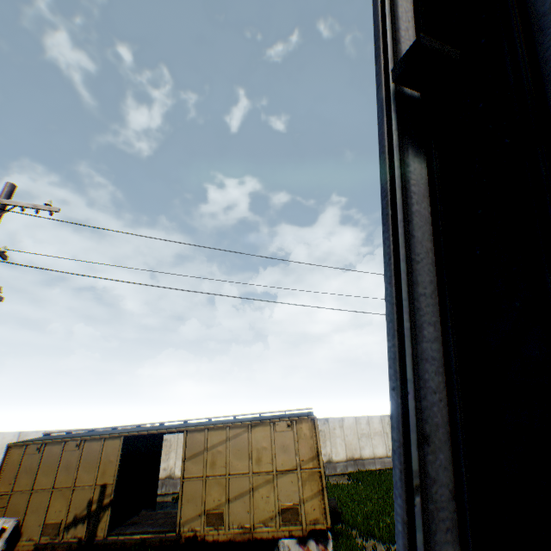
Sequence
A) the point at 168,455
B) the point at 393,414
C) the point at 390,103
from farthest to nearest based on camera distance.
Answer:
the point at 168,455 > the point at 390,103 > the point at 393,414

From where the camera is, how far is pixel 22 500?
1047 centimetres

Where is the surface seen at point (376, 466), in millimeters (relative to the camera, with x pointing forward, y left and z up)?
(21016, -7717, -14547)

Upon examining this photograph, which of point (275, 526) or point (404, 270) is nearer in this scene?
point (404, 270)

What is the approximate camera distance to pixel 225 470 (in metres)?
10.0

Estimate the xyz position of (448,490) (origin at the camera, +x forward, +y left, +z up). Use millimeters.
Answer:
(1411, -889, -1100)

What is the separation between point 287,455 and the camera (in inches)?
393

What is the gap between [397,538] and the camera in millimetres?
1417

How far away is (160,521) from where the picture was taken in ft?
34.4

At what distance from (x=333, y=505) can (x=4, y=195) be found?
44.7ft

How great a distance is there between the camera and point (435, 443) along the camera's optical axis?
1.44 m

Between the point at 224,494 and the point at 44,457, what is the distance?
7.66 meters

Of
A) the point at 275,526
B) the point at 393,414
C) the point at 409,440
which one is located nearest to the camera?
the point at 409,440

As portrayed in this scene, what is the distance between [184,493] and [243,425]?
294 cm

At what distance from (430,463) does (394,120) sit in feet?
6.66

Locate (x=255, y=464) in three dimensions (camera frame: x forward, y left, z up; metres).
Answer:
(9.98, 0.73, -6.84)

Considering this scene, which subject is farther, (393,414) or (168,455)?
(168,455)

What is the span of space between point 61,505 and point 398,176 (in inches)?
599

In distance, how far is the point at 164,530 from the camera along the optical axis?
9430mm

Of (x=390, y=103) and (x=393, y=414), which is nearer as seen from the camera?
(x=393, y=414)

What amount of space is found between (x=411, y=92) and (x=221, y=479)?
39.7 ft

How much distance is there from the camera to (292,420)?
10.5 m

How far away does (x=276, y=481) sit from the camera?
31.6 ft
